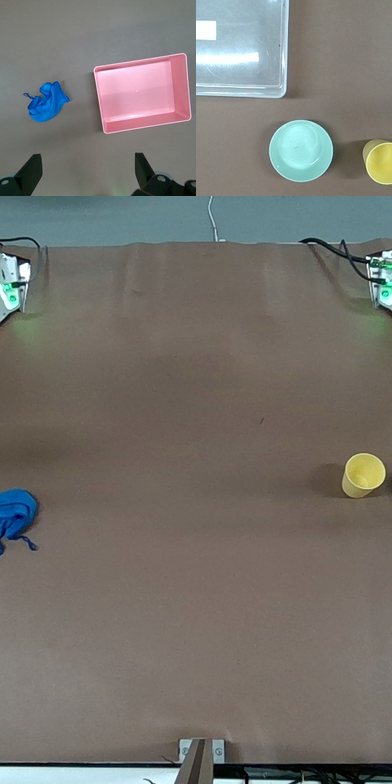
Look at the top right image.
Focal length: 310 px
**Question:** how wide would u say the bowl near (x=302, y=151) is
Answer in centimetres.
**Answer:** 12.4 centimetres

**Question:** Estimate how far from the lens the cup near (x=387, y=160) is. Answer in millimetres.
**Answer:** The depth is 606 millimetres.

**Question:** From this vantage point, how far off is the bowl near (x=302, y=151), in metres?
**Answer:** 0.628 metres or so.

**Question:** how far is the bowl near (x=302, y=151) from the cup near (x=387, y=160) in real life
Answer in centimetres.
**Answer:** I get 16.8 centimetres.

